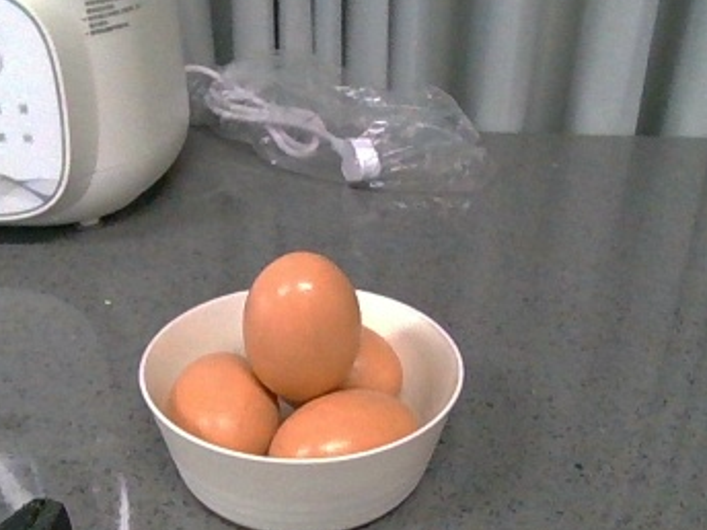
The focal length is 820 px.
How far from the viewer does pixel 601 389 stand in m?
0.370

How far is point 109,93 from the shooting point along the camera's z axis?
0.470 metres

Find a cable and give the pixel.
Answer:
(342, 134)

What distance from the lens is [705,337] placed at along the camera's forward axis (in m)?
0.415

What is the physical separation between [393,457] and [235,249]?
25.8 centimetres

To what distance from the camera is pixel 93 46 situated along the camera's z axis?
45.4 cm

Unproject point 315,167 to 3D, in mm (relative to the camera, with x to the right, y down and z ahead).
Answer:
(-29, -71, 615)

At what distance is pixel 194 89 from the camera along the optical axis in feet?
2.283

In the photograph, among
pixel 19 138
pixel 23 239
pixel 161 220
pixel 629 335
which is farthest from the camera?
pixel 161 220

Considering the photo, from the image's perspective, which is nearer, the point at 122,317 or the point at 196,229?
the point at 122,317

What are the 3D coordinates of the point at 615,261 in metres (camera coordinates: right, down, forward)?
(0.155, -0.001, 0.495)

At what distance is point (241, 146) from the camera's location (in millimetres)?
671

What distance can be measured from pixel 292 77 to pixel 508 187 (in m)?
0.194

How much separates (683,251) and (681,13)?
29.2cm

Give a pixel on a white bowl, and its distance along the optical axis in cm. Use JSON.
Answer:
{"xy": [303, 496], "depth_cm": 26.1}

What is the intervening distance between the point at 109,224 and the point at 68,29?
0.424 ft

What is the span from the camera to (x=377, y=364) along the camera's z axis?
1.047 feet

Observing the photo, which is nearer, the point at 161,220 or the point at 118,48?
the point at 118,48

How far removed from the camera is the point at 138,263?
0.472m
